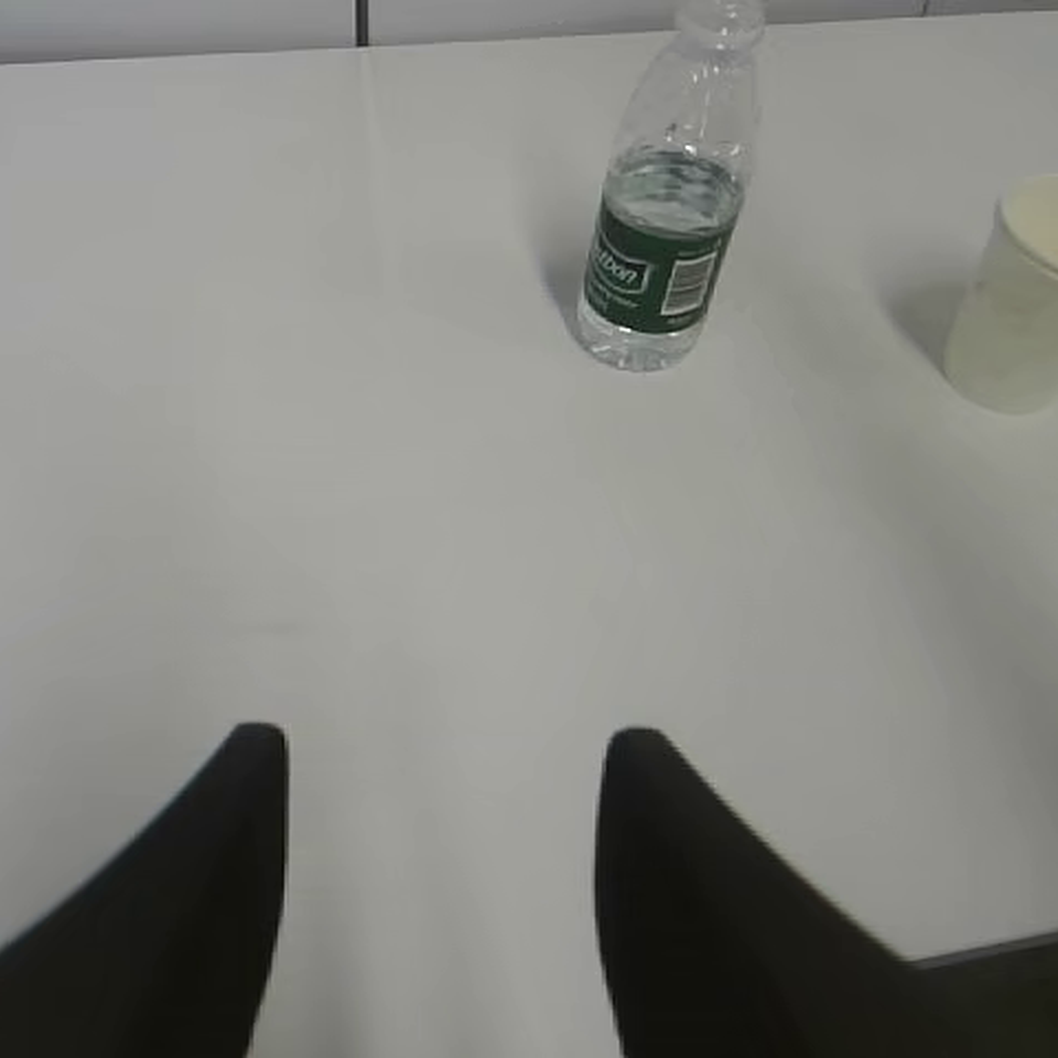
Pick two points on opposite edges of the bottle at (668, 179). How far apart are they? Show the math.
Real size ≈ 5.6 cm
Edges: (610, 164), (744, 199)
Apparent size = √((744 - 610)² + (199 - 164)²) = 138 px
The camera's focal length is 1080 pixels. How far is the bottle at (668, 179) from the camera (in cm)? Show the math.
Distance = focal length × real size / apparent size = 1080 × 5.6 / 138 = 43.8 cm
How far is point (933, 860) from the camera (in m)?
0.358
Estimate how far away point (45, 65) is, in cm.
69.1
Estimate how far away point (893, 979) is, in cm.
7.5
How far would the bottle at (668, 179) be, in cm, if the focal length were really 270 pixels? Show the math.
Distance = focal length × real size / apparent size = 270 × 5.6 / 138 = 11.0 cm
